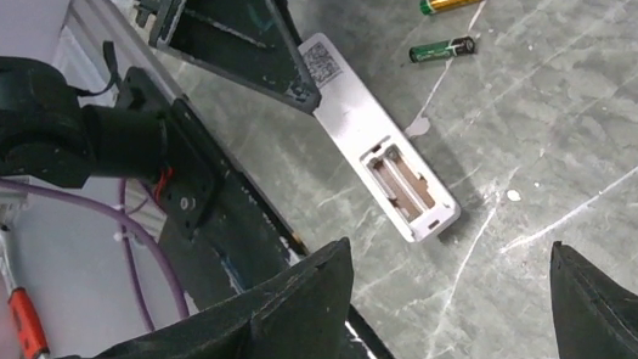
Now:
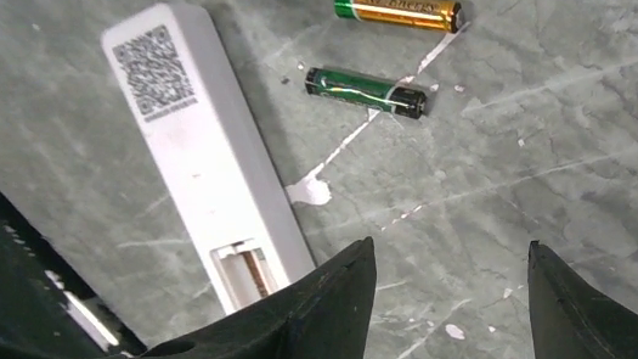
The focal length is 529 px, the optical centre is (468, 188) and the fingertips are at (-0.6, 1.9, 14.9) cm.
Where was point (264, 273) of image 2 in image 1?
[398, 170]
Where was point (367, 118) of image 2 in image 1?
[445, 68]
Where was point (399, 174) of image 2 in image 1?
[465, 95]
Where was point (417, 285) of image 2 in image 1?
[485, 167]
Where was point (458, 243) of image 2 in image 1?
[505, 128]
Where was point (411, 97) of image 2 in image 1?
[461, 40]
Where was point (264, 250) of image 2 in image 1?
[398, 145]
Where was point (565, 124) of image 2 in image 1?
[553, 26]
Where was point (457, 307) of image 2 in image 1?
[512, 175]
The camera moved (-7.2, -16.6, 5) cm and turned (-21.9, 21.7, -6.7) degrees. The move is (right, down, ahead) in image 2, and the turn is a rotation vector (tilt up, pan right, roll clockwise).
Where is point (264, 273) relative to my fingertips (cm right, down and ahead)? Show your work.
Same point in image 1: (398, 170)
Lens distortion: small
Corrected for the turn = (398, 170) rotated by (21.9, -21.7, 6.7) degrees = (166, -92)
Shift in y = -92 − 273 = -365 px
Pixels from centre = -92 − 188 = -280 px
Depth = (focal length × move down − pixels from centre × move ahead) ÷ shift = (529 × (-16.6) − (-280) × 5) ÷ (-365) = (-8781.4 − (-1400)) ÷ (-365) = -7381.4 ÷ (-365) = 20.2 cm
Right of the camera = (x − centre x) × depth ÷ focal length = (264 − 468) × 20.2 ÷ 529 = -7.8 cm
Down from the camera = (y − centre y) × depth ÷ focal length = (273 − 188) × 20.2 ÷ 529 = 3.2 cm
Offset = (right, down, depth) − fingertips = (-7.8, 3.2, 20.2) − (-0.6, 1.9, 14.9) = (-7.2, 1.3, 5.3) cm
Would the fingertips close on that exact spot? no
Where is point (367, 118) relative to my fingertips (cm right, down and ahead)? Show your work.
Same point in image 1: (445, 68)
Lens distortion: small
Corrected for the turn = (445, 68) rotated by (21.9, -21.7, 6.7) degrees = (235, -224)
Shift in y = -224 − 118 = -342 px
Pixels from centre = -224 − 188 = -412 px
Depth = (focal length × move down − pixels from centre × move ahead) ÷ shift = (529 × (-16.6) − (-412) × 5) ÷ (-342) = (-8781.4 − (-2060)) ÷ (-342) = -6721.4 ÷ (-342) = 19.7 cm
Right of the camera = (x − centre x) × depth ÷ focal length = (367 − 468) × 19.7 ÷ 529 = -3.8 cm
Down from the camera = (y − centre y) × depth ÷ focal length = (118 − 188) × 19.7 ÷ 529 = -2.6 cm
Offset = (right, down, depth) − fingertips = (-3.8, -2.6, 19.7) − (-0.6, 1.9, 14.9) = (-3.2, -4.5, 4.8) cm
Would the fingertips close on that exact spot? no
